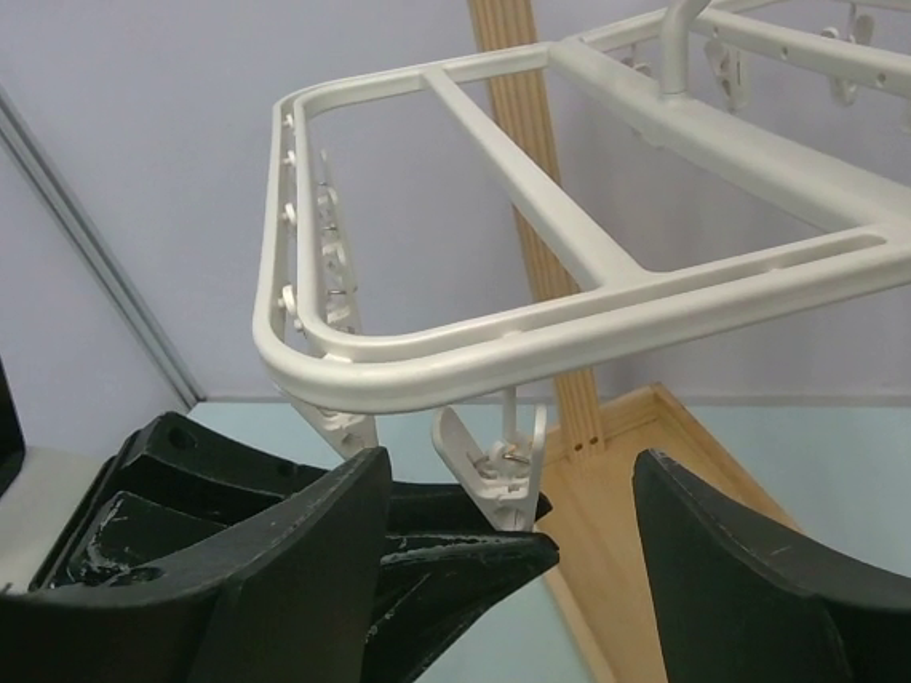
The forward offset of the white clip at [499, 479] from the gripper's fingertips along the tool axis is 1.4 cm.
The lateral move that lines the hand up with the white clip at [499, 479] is 0.3 cm left.
